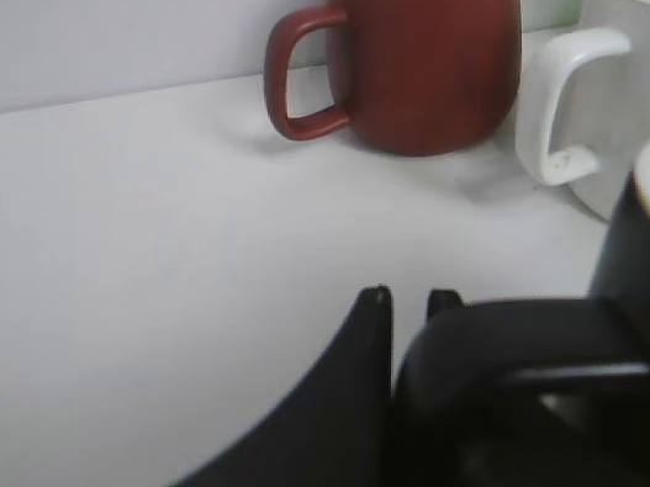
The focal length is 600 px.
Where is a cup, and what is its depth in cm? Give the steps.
Position in the image: (423, 48)
Edges: (270, 35), (519, 35)
Size in the image = 519 - 270 = 249 px
True size: about 10.3 cm
Distance from the camera = focal length * true size / size in the image = 600 * 10.3 / 249 = 24.8 cm
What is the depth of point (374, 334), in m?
0.096
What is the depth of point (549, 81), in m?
0.192
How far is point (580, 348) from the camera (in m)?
0.072
